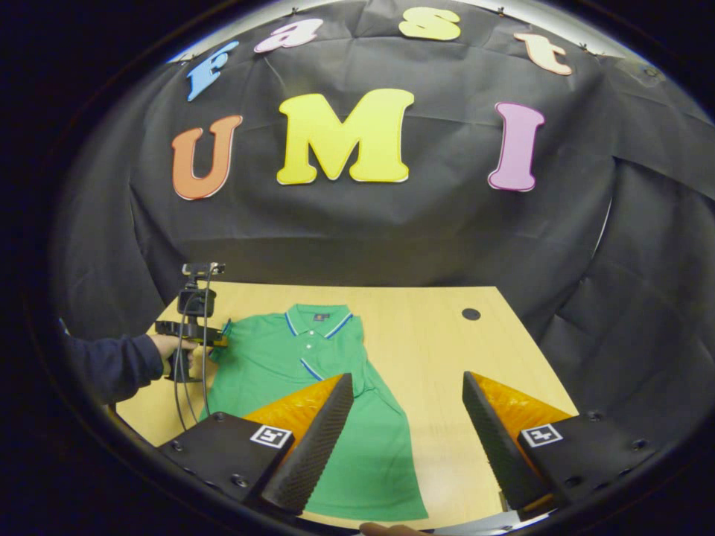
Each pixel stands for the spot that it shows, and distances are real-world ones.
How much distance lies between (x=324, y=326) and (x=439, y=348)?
289 millimetres

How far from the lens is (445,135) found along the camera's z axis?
0.500 meters

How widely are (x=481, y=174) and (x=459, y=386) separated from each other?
1.952 feet

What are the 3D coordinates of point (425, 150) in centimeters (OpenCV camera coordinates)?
(16.0, -35.0, 52.8)

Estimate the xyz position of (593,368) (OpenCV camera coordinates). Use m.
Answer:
(0.828, 0.426, 0.457)

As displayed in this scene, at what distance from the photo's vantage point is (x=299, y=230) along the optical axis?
669mm

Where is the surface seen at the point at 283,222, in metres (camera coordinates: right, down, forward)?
(-0.220, -0.149, 0.660)

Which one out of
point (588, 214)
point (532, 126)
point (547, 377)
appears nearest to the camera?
point (547, 377)

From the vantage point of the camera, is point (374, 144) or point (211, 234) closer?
point (374, 144)

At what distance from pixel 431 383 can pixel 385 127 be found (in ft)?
2.255

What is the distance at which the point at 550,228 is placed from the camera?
22.03 inches

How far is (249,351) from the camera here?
502 mm

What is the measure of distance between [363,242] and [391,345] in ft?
1.083

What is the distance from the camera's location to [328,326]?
58.5 cm

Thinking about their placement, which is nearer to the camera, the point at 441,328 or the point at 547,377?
the point at 547,377

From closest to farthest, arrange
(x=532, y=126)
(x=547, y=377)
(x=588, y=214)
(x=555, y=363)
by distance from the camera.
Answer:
1. (x=547, y=377)
2. (x=532, y=126)
3. (x=588, y=214)
4. (x=555, y=363)

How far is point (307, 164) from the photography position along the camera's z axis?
58.3 cm

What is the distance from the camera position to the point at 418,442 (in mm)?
286

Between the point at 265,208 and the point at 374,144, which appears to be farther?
the point at 265,208

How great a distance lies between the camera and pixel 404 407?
36.0cm

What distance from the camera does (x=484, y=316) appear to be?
0.579 meters

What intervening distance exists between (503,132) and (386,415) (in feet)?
2.664

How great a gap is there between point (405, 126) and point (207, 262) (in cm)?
80.6
